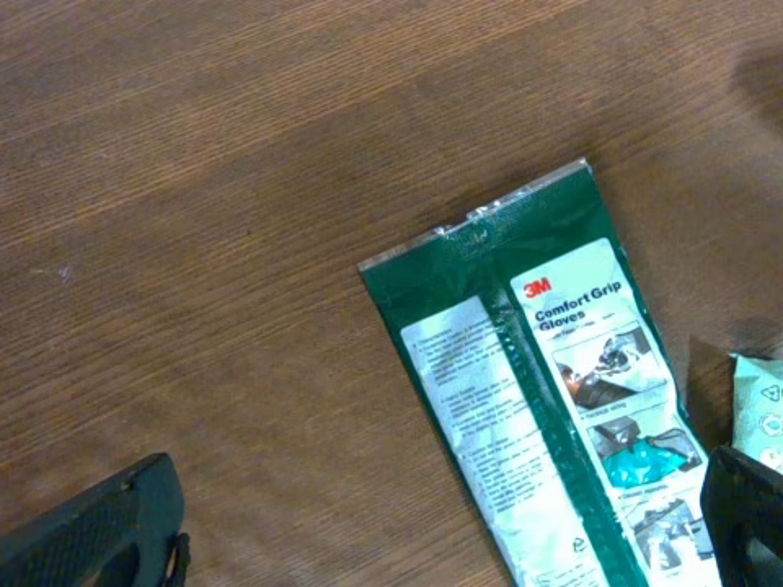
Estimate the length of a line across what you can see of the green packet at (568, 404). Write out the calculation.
Actual size ~ 13.2 cm
Edge pixels: (451, 453), (667, 364)
Apparent size = sqrt((667 - 451)**2 + (453 - 364)**2) = 234 px
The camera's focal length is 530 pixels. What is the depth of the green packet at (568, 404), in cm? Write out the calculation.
Distance = focal length * actual size / apparent size = 530 * 13.2 / 234 = 29.9 cm
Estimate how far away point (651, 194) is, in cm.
32.9
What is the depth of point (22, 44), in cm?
30.1
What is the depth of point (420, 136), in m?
0.32
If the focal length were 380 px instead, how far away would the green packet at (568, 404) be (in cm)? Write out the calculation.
Distance = focal length * actual size / apparent size = 380 * 13.2 / 234 = 21.4 cm
